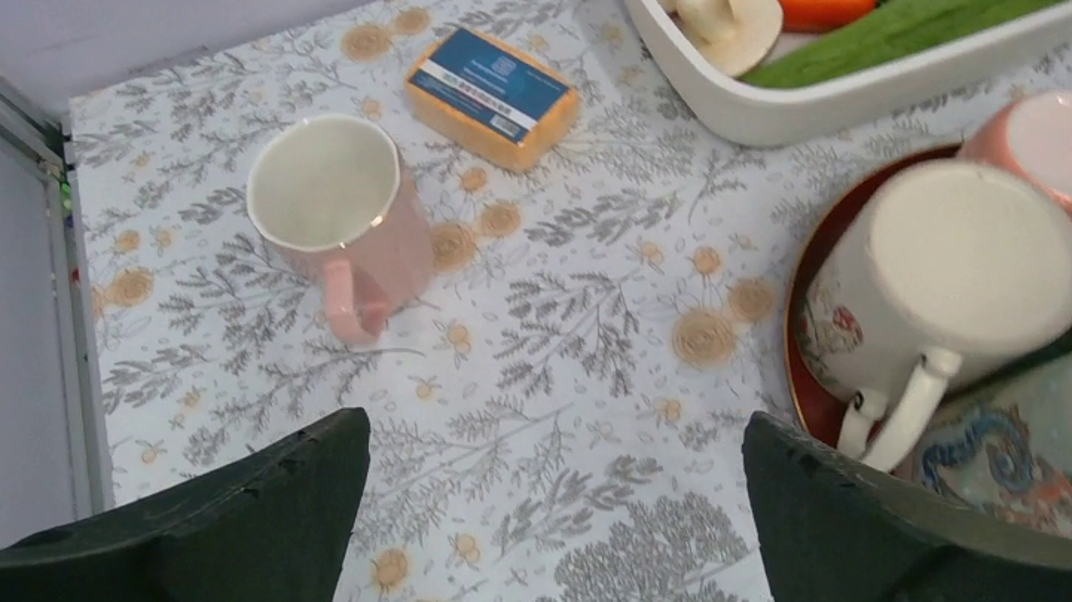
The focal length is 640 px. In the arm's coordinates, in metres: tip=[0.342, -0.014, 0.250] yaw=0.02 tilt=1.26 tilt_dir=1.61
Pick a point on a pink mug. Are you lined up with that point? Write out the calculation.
Pink mug: pixel (1063, 137)
Spot straight below the gripper: (580, 533)
Error right in the image ~ 0.263 m
Error up in the image ~ 0.192 m
Image right, in the arm's axes = (cos(yaw), sin(yaw)) = (cos(0.02), sin(0.02)) = (1.000, 0.020)
Image up, in the arm's axes = (-sin(yaw), cos(yaw)) = (-0.020, 1.000)
Move = error right * image right + error up * image up = 0.263 * (1.000, 0.020) + 0.192 * (-0.020, 1.000) = (0.259, 0.197) m
Target = tip + move = (0.342, -0.014) + (0.259, 0.197) = (0.601, 0.183) m
Length of the move = sqrt(0.259**2 + 0.197**2) = 0.325 m
Lined up (within 0.02 m)? 0.325 >= 0.02, so no
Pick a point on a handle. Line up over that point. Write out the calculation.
Handle: pixel (359, 329)
Spot straight below the gripper: (580, 533)
Error right in the image ~ -0.109 m
Error up in the image ~ 0.090 m
Image right, in the arm's axes = (cos(yaw), sin(yaw)) = (cos(0.02), sin(0.02)) = (1.000, 0.020)
Image up, in the arm's axes = (-sin(yaw), cos(yaw)) = (-0.020, 1.000)
Move = error right * image right + error up * image up = -0.109 * (1.000, 0.020) + 0.090 * (-0.020, 1.000) = (-0.111, 0.088) m
Target = tip + move = (0.342, -0.014) + (-0.111, 0.088) = (0.231, 0.074) m
Length of the move = sqrt((-0.111)**2 + 0.088**2) = 0.142 m
Lined up already (within 0.02 m)? 0.142 >= 0.02, so no
